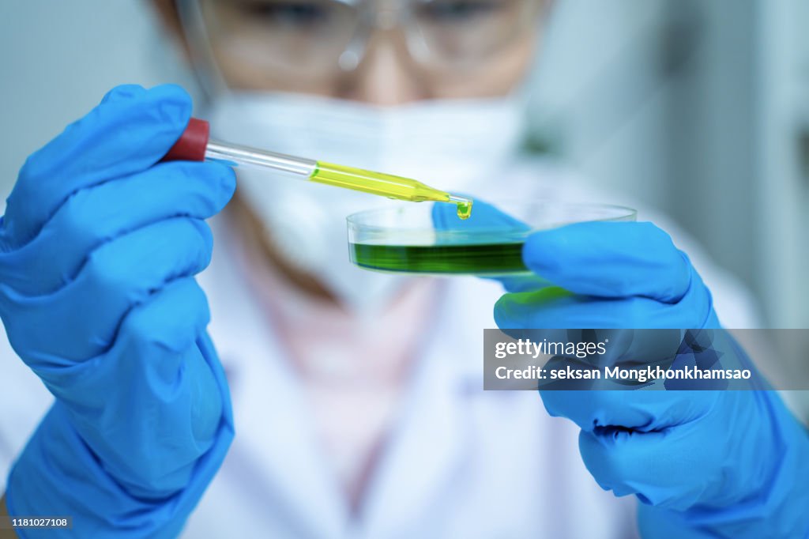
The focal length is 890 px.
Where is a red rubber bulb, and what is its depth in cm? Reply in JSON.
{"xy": [190, 142], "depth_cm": 28.2}
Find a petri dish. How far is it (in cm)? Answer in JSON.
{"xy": [460, 239], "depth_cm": 27.6}
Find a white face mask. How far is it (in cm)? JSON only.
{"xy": [367, 145], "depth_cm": 39.7}
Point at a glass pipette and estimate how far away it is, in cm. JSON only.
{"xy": [309, 169], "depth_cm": 27.4}
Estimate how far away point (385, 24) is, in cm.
40.2
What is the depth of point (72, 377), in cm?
27.2
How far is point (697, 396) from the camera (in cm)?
28.1
